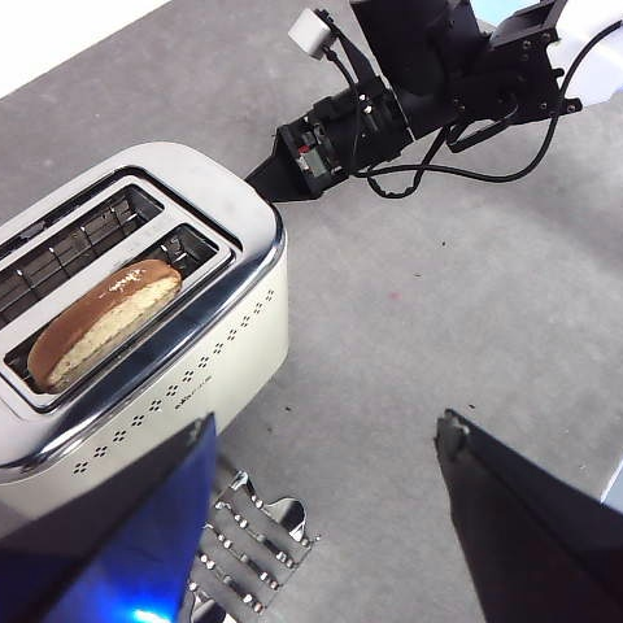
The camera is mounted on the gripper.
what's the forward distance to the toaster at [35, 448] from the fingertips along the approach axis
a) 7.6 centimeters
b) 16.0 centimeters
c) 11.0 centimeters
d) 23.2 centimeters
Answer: b) 16.0 centimeters
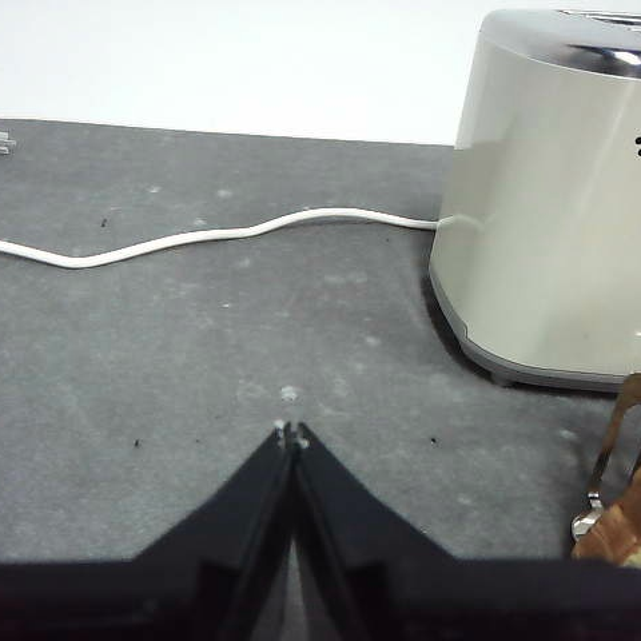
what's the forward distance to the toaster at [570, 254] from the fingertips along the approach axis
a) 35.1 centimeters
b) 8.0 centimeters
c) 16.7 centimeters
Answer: c) 16.7 centimeters
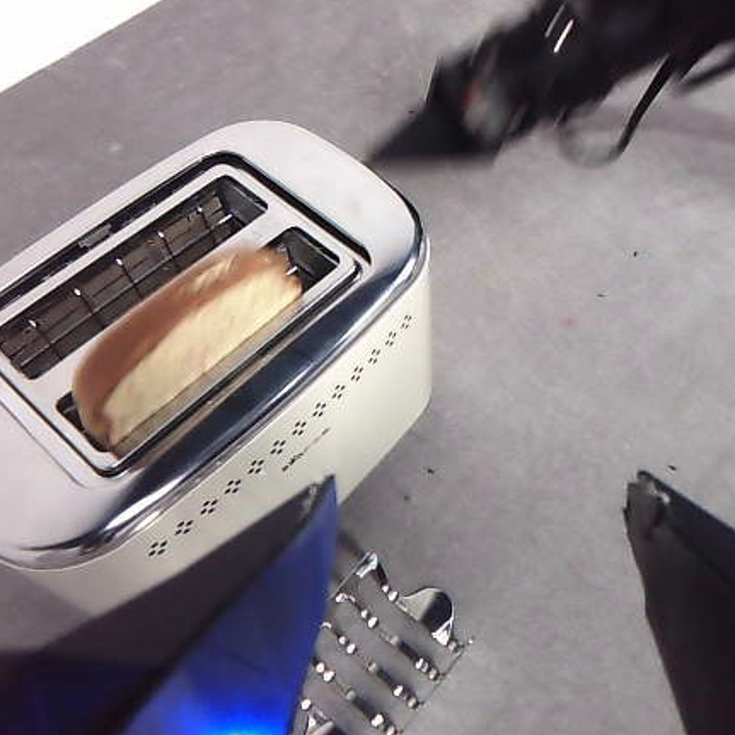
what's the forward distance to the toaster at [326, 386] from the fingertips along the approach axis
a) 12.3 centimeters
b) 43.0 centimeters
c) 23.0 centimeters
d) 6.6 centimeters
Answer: c) 23.0 centimeters
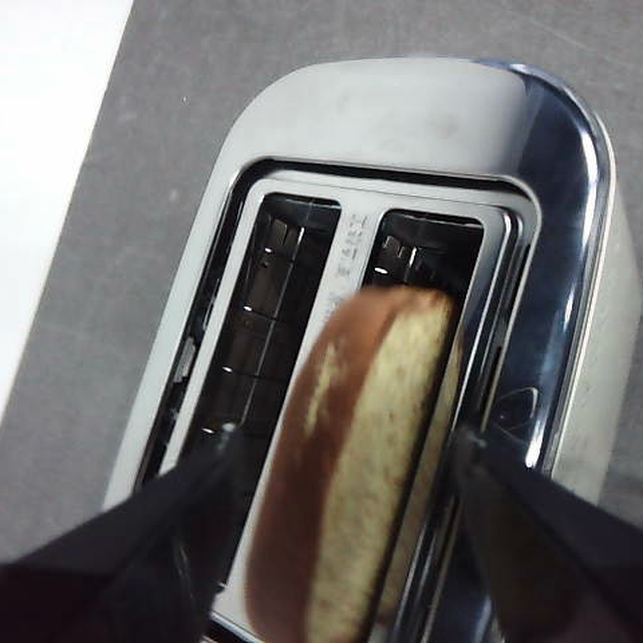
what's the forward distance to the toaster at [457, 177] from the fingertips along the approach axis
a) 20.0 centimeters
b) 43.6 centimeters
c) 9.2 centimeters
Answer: c) 9.2 centimeters
